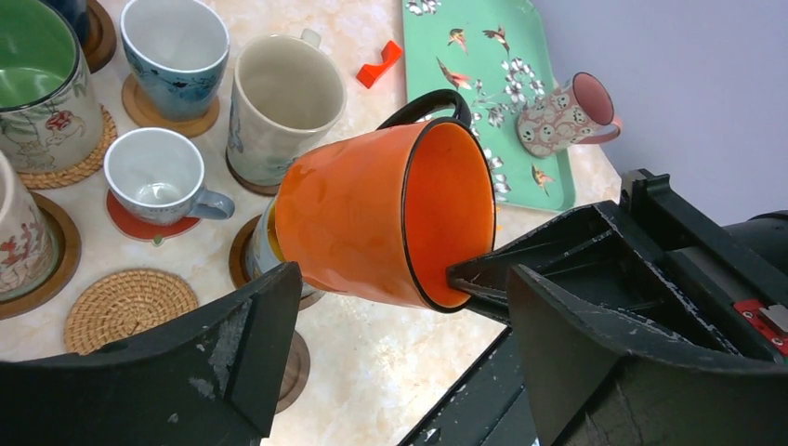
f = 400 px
**Question:** A puck slides from the bare woven coaster near x=137, y=297 horizontally toward the left border of the image. Will it go over the image's central vertical line?
**Answer:** No.

**Question:** What sign is the bare woven coaster near x=137, y=297's horizontal offset from centre if rightward counts as positive, positive or negative?
**Answer:** Negative.

